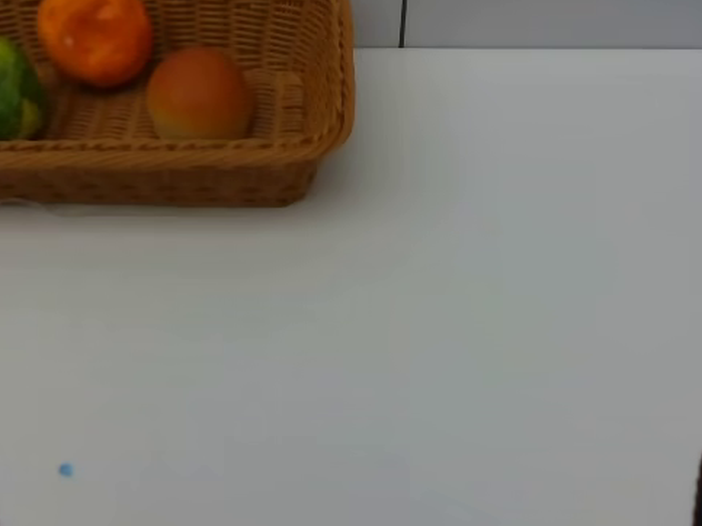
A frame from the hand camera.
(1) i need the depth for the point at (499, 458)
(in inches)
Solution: 17.0 inches
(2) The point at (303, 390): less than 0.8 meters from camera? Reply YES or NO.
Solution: YES
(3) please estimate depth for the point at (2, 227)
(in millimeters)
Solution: 540 millimeters
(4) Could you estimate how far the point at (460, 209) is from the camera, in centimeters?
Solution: 55.8 centimeters
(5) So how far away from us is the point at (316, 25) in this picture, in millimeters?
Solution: 613 millimeters
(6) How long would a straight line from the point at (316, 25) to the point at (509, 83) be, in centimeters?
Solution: 15.1 centimeters
